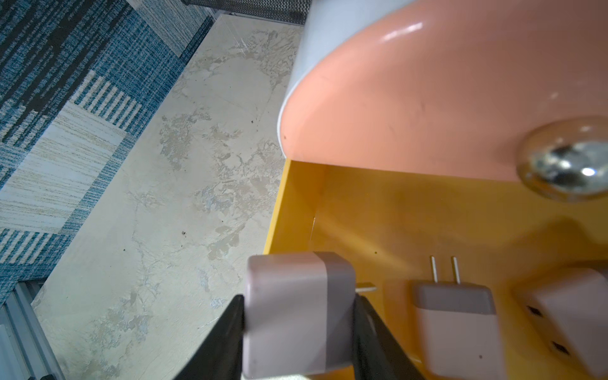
Relative to the camera, point (285, 316) sits at a depth of 82mm.
Point (397, 226) is at a depth of 171mm.
distance from point (518, 277) to point (95, 347) is roughly 558mm
